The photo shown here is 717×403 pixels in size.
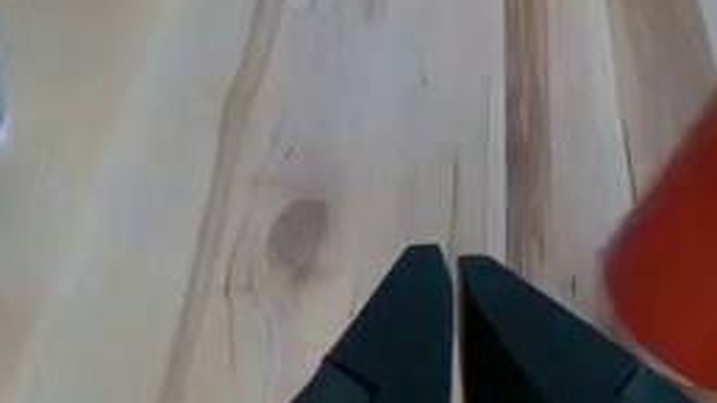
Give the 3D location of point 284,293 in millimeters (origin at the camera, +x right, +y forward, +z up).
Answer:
(-21, 270, -27)

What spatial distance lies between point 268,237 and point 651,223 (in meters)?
0.114

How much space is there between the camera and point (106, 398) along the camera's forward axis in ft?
0.801

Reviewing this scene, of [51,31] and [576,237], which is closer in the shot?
[576,237]

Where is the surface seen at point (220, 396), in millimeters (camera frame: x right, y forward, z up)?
(-37, 248, -52)

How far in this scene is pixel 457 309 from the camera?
89 millimetres

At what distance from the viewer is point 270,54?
1.087 ft

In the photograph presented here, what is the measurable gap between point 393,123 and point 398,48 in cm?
3.9

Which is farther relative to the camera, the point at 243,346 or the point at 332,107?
the point at 332,107

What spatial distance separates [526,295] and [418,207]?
8.11 inches

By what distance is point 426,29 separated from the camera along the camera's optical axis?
1.151 feet

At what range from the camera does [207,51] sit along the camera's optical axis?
328mm

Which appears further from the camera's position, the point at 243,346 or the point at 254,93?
the point at 254,93

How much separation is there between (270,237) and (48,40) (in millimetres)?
116

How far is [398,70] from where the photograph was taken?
1.096 feet

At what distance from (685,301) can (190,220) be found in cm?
14.6

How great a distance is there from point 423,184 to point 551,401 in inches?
9.22

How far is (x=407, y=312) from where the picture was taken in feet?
0.282

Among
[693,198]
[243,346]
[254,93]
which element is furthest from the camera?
[254,93]

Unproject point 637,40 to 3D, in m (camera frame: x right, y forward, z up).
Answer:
(0.114, 0.362, 0.066)

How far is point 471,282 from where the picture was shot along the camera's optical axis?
9.3cm

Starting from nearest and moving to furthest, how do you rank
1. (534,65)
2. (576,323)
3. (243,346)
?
(576,323) < (243,346) < (534,65)

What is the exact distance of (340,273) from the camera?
0.277 metres
